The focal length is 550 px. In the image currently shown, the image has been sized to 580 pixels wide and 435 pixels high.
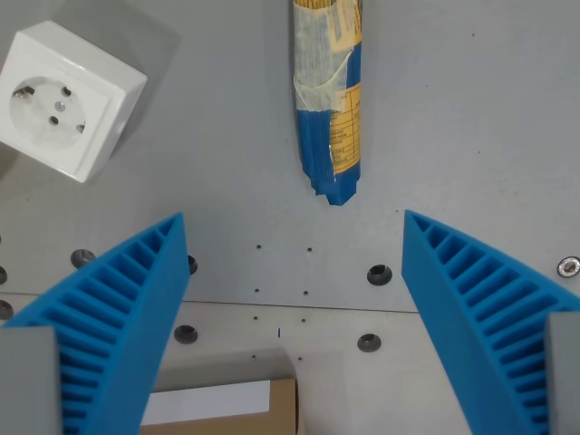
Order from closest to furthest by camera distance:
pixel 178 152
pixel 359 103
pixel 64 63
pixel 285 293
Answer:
pixel 64 63
pixel 359 103
pixel 178 152
pixel 285 293

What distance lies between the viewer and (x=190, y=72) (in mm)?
329

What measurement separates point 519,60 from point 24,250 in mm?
344

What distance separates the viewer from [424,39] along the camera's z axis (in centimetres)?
32.1

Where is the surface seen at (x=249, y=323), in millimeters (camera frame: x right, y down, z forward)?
(-32, 75, 406)

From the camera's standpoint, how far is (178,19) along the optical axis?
0.316 meters

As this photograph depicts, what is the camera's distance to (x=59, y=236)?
1.237 feet

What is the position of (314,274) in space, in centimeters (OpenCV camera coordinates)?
(1.5, 3.6, 38.9)

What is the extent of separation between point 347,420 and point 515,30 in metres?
0.313

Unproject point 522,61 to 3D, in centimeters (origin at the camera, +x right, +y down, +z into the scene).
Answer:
(13.6, -9.6, 32.6)

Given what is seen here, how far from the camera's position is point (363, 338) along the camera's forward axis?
0.412 m

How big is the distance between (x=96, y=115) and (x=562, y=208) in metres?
0.297

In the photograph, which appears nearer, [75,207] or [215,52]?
[215,52]

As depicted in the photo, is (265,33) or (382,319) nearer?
(265,33)

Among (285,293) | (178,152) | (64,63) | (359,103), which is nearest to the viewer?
(64,63)

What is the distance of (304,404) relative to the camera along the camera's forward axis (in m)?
0.440

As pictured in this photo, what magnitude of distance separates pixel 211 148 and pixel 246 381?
190 millimetres

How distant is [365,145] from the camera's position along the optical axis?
0.348 metres

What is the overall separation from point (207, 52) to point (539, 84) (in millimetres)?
199

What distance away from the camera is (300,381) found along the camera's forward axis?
42.9cm

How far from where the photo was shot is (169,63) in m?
0.327

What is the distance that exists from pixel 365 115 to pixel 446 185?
2.86 inches

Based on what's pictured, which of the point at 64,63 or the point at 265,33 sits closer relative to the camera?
the point at 64,63
